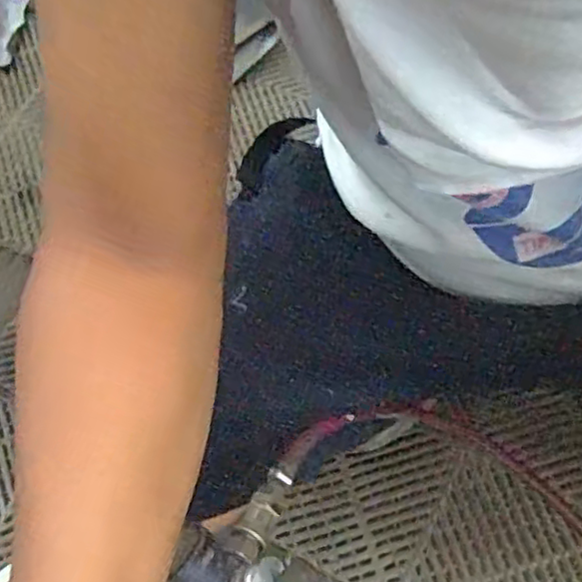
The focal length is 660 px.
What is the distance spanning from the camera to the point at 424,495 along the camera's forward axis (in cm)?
74.2

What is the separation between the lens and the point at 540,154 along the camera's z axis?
0.217 m

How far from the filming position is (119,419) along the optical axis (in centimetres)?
29.5

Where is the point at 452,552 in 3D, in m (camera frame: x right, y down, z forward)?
(0.179, 0.290, 0.707)

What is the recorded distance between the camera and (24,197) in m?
1.007

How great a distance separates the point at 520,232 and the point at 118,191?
0.226 metres

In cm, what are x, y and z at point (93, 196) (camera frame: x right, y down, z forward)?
(-8.7, -4.0, 29.8)

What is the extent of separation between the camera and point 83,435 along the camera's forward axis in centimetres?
28.9

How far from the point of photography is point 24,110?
109.0 centimetres

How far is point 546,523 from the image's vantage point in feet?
2.348

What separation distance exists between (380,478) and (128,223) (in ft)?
1.797

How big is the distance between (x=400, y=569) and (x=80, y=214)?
56.9 cm

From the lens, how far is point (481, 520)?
2.369 feet

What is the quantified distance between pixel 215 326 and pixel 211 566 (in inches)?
4.96

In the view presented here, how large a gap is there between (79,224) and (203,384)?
9.6 cm

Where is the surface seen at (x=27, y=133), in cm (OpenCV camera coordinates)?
(-41.7, -24.4, 107.3)

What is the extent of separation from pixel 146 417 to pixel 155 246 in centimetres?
7.9

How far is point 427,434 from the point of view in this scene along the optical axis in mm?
774
